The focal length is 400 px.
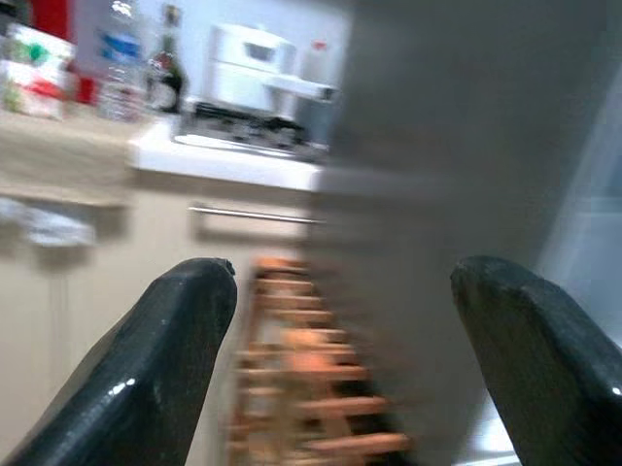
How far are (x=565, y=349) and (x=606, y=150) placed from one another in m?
0.23

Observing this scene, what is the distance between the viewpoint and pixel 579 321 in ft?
0.21

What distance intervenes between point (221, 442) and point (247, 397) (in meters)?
0.14

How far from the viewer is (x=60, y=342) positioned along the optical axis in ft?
2.05

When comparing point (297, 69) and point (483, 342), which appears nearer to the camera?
point (483, 342)

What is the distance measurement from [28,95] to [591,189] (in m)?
0.66

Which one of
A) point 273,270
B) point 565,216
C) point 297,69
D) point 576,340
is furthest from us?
point 297,69

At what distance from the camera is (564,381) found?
6.2 centimetres

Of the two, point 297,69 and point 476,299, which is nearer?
point 476,299

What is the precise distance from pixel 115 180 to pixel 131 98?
221 mm

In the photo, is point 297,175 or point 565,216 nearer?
point 565,216

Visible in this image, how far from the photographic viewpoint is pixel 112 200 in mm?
541

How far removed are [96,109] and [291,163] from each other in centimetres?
35.3

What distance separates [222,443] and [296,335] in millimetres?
492

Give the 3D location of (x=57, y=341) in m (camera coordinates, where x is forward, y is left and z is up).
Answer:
(0.622, 0.410, -0.170)

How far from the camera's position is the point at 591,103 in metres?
0.23

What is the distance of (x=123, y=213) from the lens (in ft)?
1.90

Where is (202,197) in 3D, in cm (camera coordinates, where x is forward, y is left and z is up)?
(60.5, 17.4, 5.6)

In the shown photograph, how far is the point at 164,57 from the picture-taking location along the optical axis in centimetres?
89.1

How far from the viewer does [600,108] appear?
230 millimetres

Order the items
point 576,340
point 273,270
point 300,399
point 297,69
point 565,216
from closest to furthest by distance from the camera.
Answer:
point 576,340, point 565,216, point 300,399, point 273,270, point 297,69

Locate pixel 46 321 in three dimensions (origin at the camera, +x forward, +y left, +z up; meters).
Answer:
(0.603, 0.416, -0.135)

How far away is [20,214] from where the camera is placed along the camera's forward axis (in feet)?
1.67
